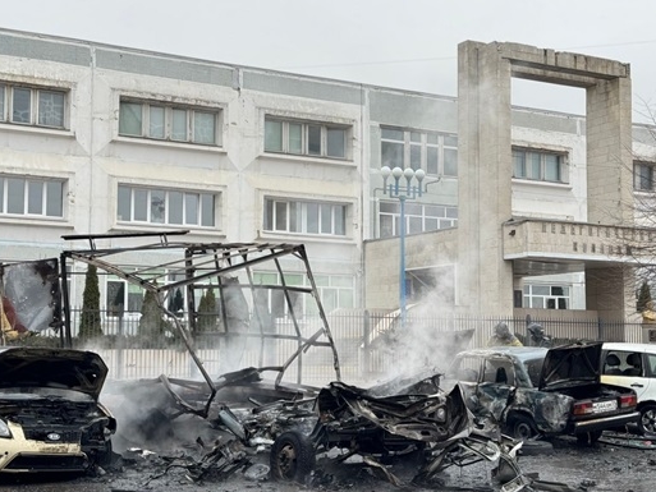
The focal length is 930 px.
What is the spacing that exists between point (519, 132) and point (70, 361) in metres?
32.8

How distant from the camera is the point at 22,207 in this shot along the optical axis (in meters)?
32.3

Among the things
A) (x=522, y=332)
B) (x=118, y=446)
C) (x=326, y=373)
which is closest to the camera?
(x=118, y=446)

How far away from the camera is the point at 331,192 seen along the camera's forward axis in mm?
37440

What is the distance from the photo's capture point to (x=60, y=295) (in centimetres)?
1503

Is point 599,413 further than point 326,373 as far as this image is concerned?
No

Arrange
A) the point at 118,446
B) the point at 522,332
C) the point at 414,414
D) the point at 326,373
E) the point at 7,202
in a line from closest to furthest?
the point at 414,414, the point at 118,446, the point at 326,373, the point at 522,332, the point at 7,202

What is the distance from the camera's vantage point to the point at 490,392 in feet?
46.9

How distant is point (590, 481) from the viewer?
11007mm

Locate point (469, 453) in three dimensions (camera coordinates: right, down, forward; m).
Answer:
(1.54, 2.25, 10.09)

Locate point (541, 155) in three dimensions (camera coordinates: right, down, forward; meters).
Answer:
(9.91, -4.22, 43.04)

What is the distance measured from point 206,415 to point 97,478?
5.30ft

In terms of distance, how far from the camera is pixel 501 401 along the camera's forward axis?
1410cm

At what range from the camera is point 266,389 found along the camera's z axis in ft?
43.1

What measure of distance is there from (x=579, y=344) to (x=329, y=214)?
79.7 feet

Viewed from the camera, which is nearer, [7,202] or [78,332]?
[78,332]

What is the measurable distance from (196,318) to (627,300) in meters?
18.4

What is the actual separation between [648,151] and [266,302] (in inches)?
1212

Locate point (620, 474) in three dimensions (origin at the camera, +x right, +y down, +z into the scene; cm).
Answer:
(371, 290, 1172)

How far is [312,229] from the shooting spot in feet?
122

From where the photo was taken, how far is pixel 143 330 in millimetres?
20285

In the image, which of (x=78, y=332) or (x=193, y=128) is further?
(x=193, y=128)

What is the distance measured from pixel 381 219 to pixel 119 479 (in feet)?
93.7
